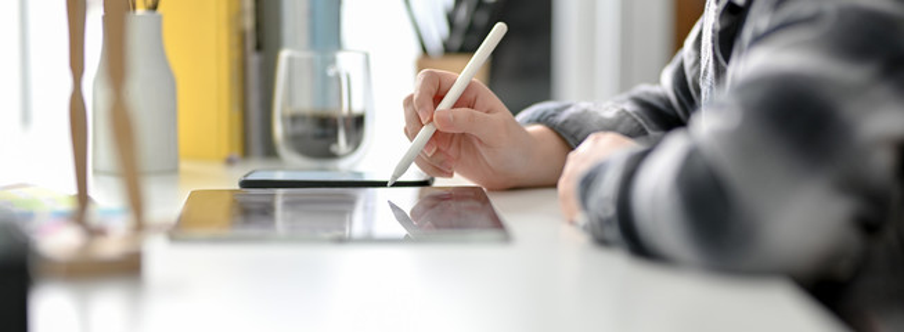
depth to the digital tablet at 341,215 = 0.97 m
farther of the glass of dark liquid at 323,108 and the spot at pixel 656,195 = The glass of dark liquid at 323,108
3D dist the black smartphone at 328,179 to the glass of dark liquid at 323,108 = 0.29 m
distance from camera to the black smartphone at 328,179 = 1.15 m
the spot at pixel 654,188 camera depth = 0.85 m
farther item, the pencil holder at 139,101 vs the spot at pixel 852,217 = The pencil holder at 139,101
